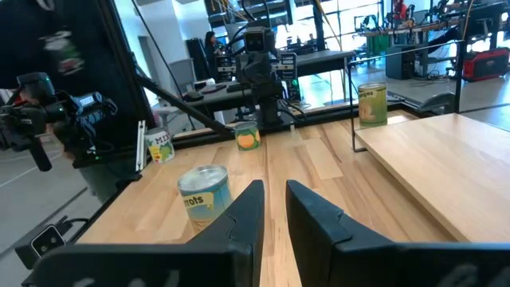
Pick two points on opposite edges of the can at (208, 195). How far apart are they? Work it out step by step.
Real span ~ 6.3 cm
Edge pixels: (184, 204), (229, 188)
Span in pixels = sqrt((229 - 184)**2 + (204 - 188)**2) = 48 px
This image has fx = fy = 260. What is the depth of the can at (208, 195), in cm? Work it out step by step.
Distance from the camera = focal length * real span / span in pixels = 260 * 6.3 / 48 = 34.1 cm
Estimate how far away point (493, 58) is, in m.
3.57
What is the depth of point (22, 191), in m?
2.83
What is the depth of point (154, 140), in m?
0.70
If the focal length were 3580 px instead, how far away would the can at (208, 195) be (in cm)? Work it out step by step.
Distance from the camera = focal length * real span / span in pixels = 3580 * 6.3 / 48 = 469.9 cm
